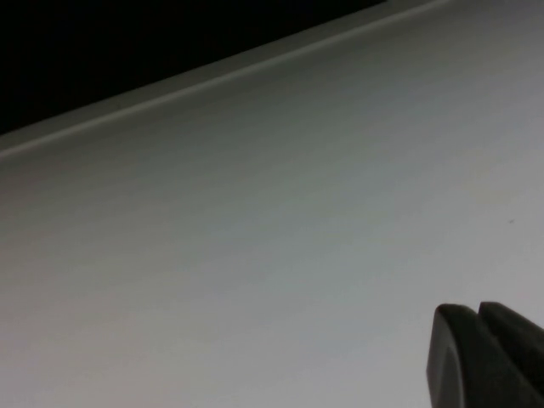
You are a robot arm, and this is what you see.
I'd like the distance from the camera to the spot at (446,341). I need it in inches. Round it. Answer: 4 inches.
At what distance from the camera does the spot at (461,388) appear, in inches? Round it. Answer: 4 inches.
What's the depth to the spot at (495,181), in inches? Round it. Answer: 17 inches.
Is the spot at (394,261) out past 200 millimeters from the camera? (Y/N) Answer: Y.
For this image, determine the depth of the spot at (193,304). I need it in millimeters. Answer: 409 millimeters.
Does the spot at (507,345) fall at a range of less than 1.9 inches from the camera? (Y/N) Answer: N.
